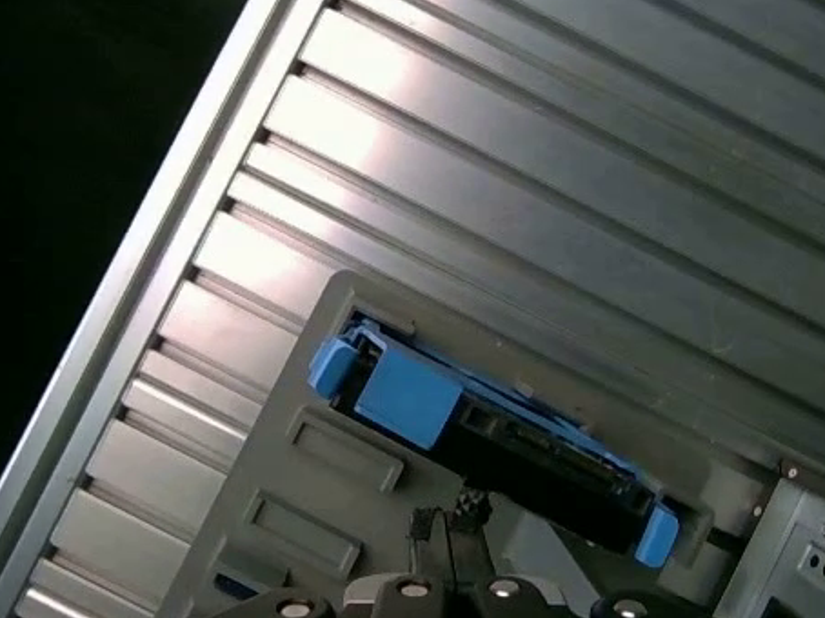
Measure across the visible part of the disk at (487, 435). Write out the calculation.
True size ≈ 11.7 cm
Edge pixels: (320, 347), (677, 536)
Apparent size = √((677 − 320)² + (536 − 347)²) = 404 px
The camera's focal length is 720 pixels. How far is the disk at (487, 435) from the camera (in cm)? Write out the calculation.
Distance from the camera = focal length × true size ÷ apparent size = 720 × 11.7 ÷ 404 = 20.9 cm
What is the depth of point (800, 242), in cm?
37.6
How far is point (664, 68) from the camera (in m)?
0.376
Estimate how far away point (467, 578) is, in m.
0.131
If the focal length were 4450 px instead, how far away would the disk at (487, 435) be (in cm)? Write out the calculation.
Distance from the camera = focal length × true size ÷ apparent size = 4450 × 11.7 ÷ 404 = 128.9 cm
